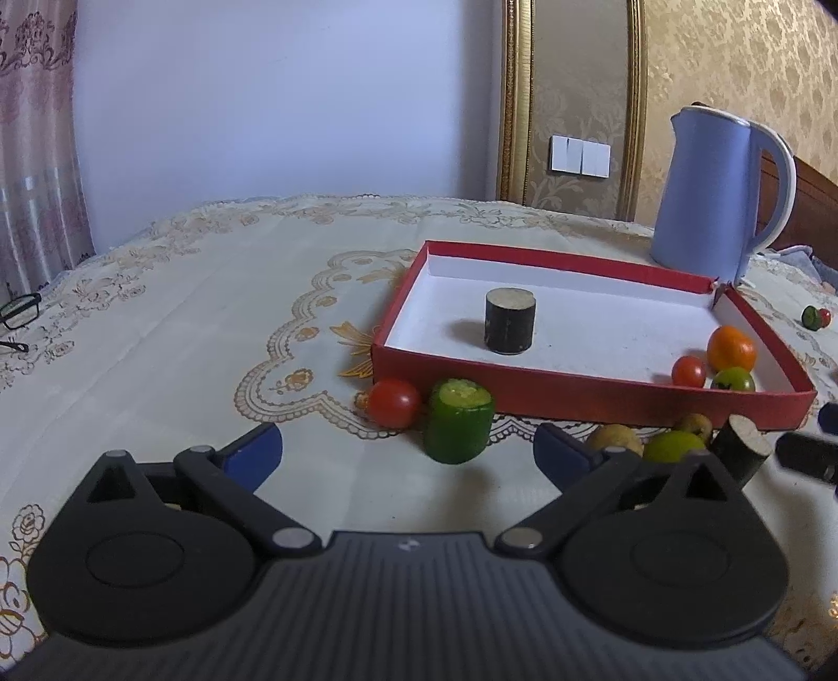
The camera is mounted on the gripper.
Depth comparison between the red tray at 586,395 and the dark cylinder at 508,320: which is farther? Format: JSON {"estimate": "dark cylinder"}
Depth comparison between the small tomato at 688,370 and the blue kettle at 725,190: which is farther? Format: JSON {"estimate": "blue kettle"}
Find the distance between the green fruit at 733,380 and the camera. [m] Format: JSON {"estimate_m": 0.178}
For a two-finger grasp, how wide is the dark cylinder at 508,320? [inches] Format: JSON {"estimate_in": 1.3}
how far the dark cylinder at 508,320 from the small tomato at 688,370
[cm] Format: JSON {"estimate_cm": 12.9}
